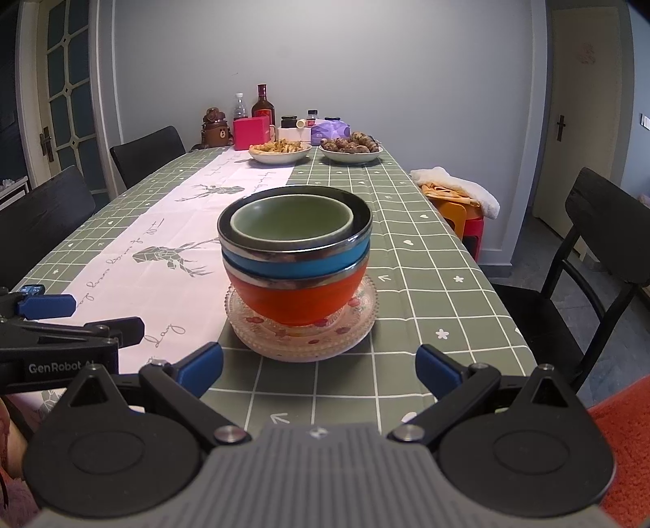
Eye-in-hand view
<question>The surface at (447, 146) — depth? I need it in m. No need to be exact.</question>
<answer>1.27 m.</answer>
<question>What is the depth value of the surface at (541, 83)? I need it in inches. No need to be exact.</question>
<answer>40 in.</answer>
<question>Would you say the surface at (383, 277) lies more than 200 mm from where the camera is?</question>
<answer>Yes.</answer>
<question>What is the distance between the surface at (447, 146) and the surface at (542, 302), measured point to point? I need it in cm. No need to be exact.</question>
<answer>85 cm.</answer>
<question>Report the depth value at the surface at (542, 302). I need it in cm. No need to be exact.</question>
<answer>80 cm.</answer>
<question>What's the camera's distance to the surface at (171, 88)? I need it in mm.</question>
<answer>1107 mm.</answer>
